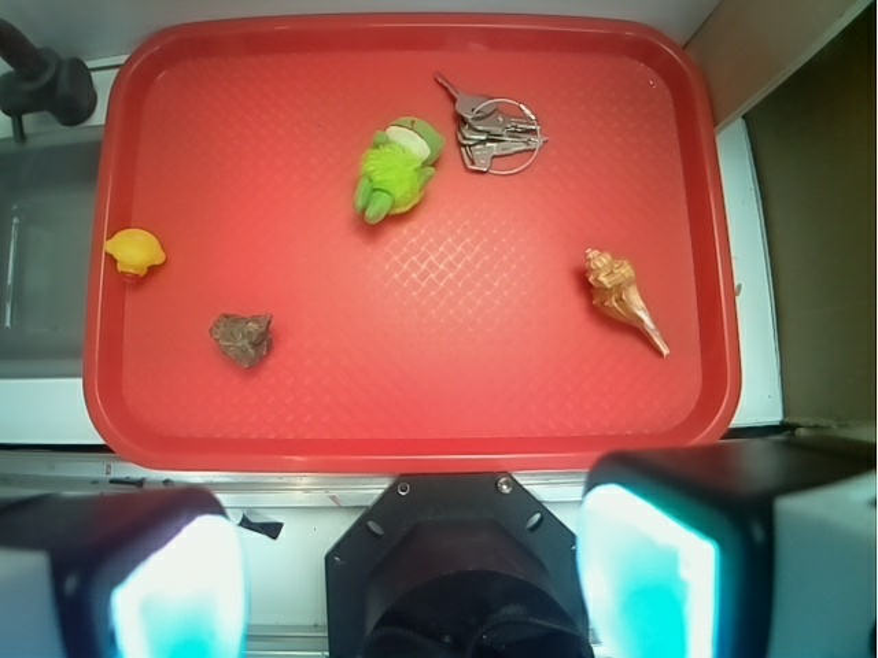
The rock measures 0.032 meters across.
